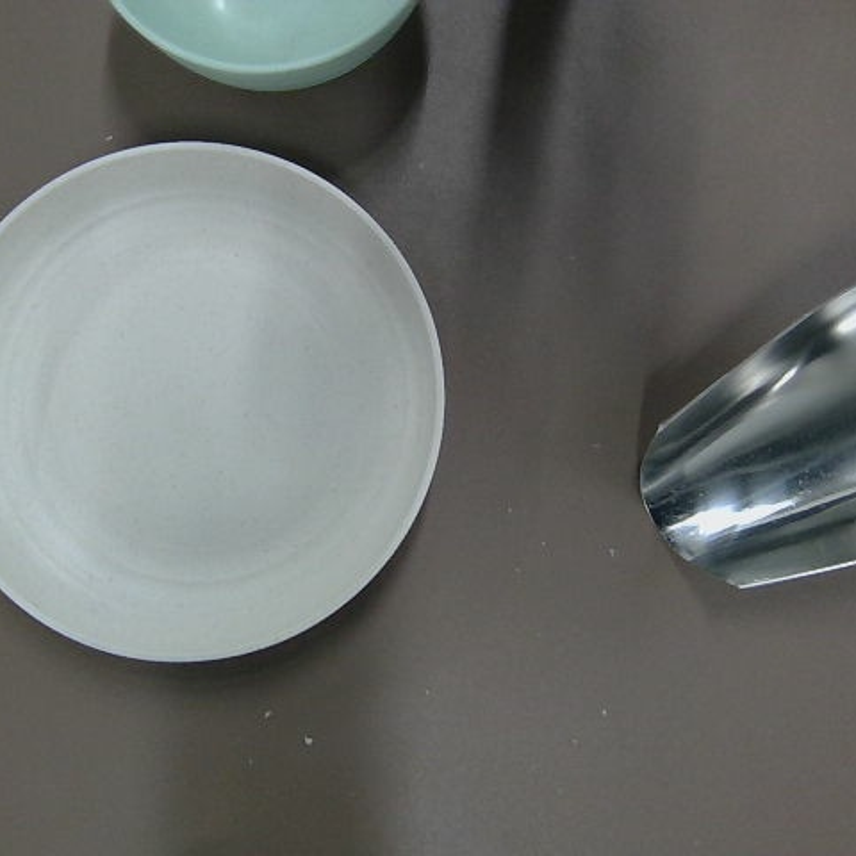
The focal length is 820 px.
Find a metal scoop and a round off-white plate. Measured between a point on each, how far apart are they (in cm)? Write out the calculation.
Metal scoop: at (808, 464), depth ≈ 31.0 cm
Round off-white plate: at (188, 366), depth ≈ 34.0 cm
Difference in the image plane ≈ 24.4 cm
Depth difference = 34.0 - 31.0 = 3.0 cm
Straight-line distance = √(difference in the image plane² + depth difference²) = √(24.4² + 3.0²) = 24.6 cm
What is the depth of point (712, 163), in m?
0.34
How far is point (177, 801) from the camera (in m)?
0.33
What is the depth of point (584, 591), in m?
0.33
